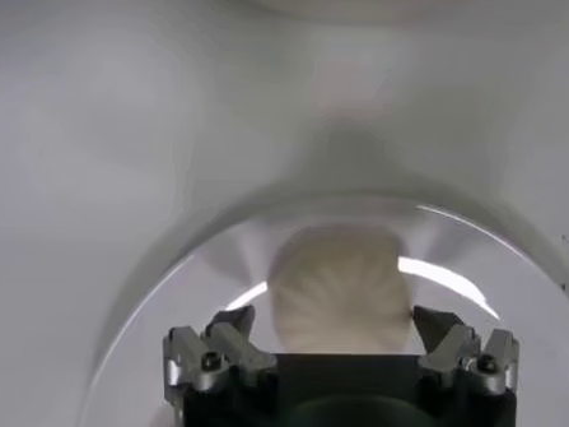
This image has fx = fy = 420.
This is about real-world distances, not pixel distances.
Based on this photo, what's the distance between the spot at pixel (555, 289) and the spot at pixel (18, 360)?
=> 323 mm.
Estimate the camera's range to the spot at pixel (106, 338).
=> 259 mm.
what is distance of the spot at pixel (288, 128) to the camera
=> 264 mm.
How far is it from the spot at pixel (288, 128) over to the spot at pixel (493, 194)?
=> 138 mm.
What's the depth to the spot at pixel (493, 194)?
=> 257 mm.
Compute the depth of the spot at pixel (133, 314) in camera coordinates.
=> 233 mm.
